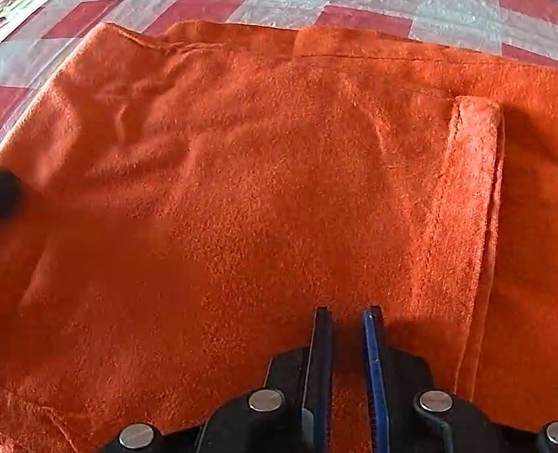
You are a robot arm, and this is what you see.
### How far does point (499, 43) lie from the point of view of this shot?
20.5 centimetres

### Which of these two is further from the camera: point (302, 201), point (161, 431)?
point (302, 201)

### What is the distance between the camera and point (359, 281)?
12.7 centimetres

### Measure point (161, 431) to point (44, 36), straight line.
31.3 centimetres

